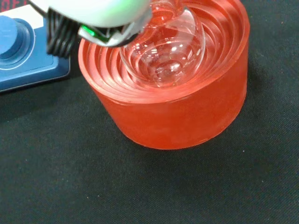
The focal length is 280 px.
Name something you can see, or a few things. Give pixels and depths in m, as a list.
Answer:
- bulb (163, 54): 0.157 m

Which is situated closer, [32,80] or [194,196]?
[194,196]

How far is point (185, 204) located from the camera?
5.90 inches

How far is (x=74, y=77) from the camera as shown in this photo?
222 millimetres

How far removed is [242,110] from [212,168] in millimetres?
41

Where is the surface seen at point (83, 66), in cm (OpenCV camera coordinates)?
(-3.7, -2.5, 15.6)

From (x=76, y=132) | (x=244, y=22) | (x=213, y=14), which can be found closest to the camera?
(x=244, y=22)

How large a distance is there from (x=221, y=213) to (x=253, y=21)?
14.1 cm

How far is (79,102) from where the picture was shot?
20.7 cm

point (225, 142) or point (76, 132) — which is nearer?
point (225, 142)

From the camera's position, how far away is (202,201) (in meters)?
0.149

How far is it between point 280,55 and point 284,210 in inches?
3.96

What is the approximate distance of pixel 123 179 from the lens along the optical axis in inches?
6.54

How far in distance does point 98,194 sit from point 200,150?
6.4cm

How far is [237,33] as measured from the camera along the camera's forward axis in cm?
14.7

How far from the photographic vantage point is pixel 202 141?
0.543 feet

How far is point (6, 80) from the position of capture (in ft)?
0.683

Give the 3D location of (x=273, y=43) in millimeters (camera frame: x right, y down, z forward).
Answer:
(83, -47, 195)
